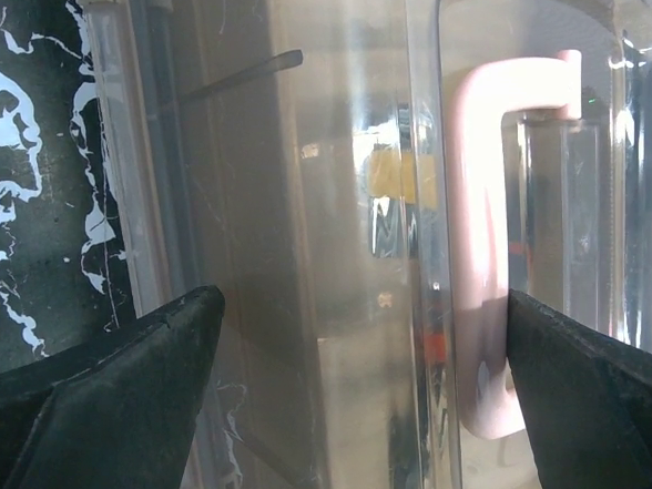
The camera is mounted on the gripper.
the spot at (x=525, y=400) z distance from camera = 12.3 cm
the spot at (x=505, y=335) distance from viewpoint = 13.9 cm
the handle located at (x=482, y=246) camera depth = 13.3 cm
nearer of the spot at (x=59, y=401) and the spot at (x=265, y=426) = The spot at (x=59, y=401)
the spot at (x=372, y=364) z-depth = 13.1 cm
3D dist the handle located at (x=482, y=246) to the spot at (x=505, y=335) = 2.9 cm
farther from viewpoint the spot at (x=101, y=343) vs the spot at (x=451, y=338) = The spot at (x=451, y=338)
spatial distance the spot at (x=59, y=401) to the spot at (x=265, y=426) = 8.7 cm
